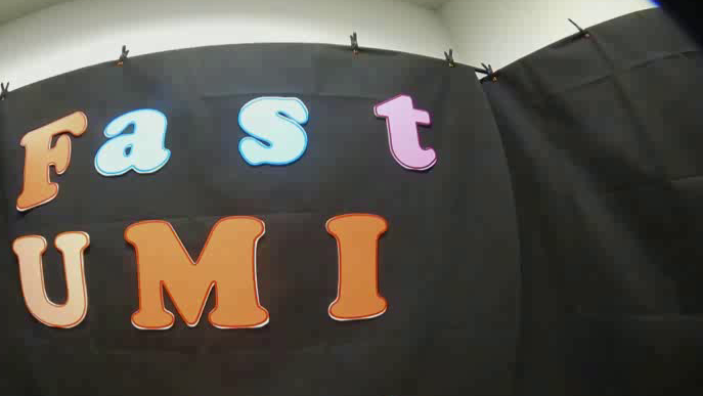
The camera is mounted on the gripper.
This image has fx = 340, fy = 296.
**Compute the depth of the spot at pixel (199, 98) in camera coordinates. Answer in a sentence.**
Relative to the camera, the spot at pixel (199, 98) sits at a depth of 86.4 centimetres.

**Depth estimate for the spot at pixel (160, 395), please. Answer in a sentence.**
From the lens, the spot at pixel (160, 395) is about 60.1 centimetres away.

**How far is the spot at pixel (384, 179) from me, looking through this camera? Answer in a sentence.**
The spot at pixel (384, 179) appears at a camera distance of 93.1 centimetres.

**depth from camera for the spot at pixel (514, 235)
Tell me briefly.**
The spot at pixel (514, 235) sits 100.2 centimetres from the camera.

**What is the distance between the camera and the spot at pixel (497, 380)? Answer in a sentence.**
From the viewpoint of this photo, the spot at pixel (497, 380) is 84.9 centimetres away.

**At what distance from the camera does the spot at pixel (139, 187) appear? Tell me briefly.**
The spot at pixel (139, 187) sits 75.0 centimetres from the camera.

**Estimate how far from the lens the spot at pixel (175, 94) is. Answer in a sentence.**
In camera coordinates, the spot at pixel (175, 94) has a depth of 85.1 centimetres.

